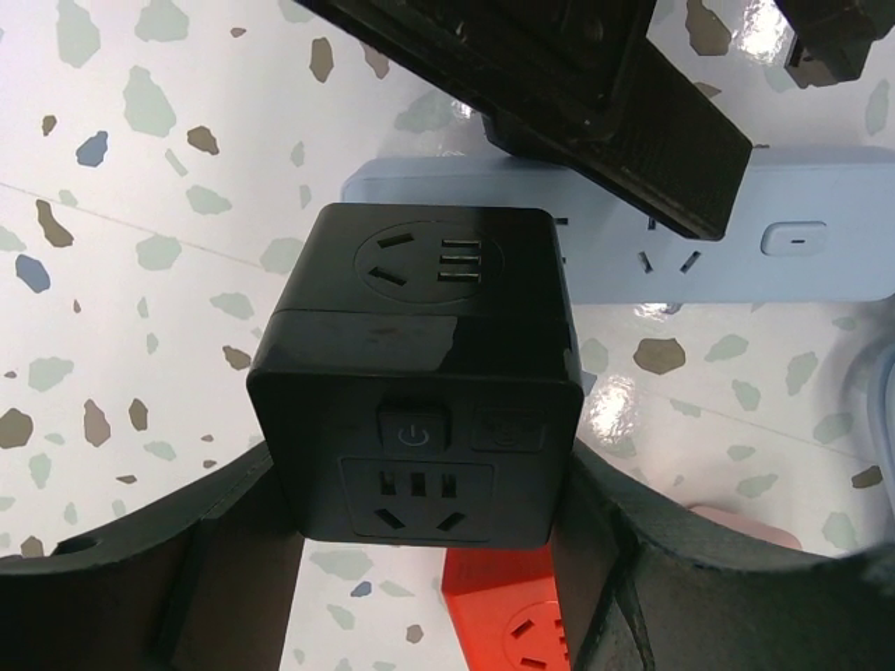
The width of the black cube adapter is 2.2 inches.
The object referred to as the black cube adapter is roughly 3.1 inches long.
